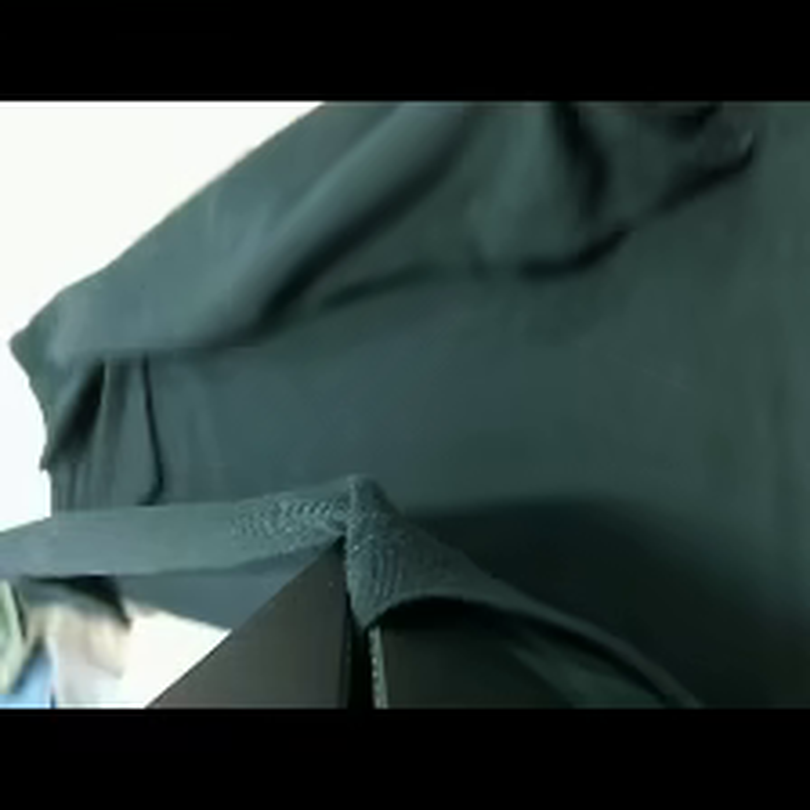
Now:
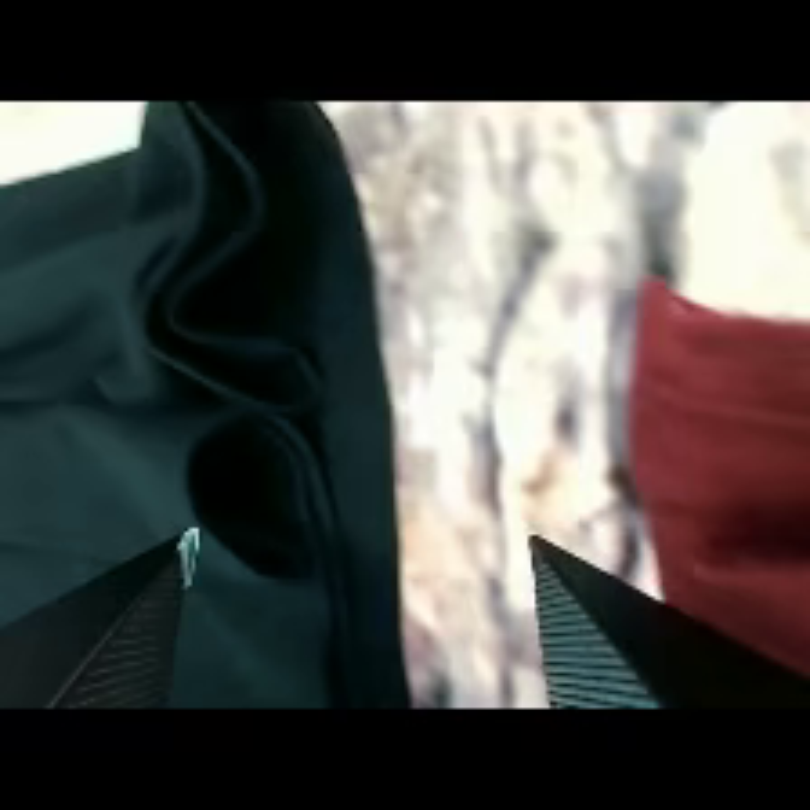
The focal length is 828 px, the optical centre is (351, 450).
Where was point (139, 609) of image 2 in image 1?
on the gripper
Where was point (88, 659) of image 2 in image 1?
on the gripper
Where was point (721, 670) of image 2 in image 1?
on the gripper
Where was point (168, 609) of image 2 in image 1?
on the gripper
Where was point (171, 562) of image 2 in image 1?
on the gripper
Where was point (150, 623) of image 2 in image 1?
on the gripper
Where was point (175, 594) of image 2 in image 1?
on the gripper
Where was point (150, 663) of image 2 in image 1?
on the gripper
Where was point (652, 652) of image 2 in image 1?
on the gripper
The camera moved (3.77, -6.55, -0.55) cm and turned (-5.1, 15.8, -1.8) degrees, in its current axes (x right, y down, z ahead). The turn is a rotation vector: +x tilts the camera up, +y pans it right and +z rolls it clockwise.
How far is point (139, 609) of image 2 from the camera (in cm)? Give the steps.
Match in image 1: it moves with the camera, so can't triangulate
Depth ≈ 16.3 cm
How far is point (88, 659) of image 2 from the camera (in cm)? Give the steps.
Match in image 1: it moves with the camera, so can't triangulate
Depth ≈ 14.1 cm
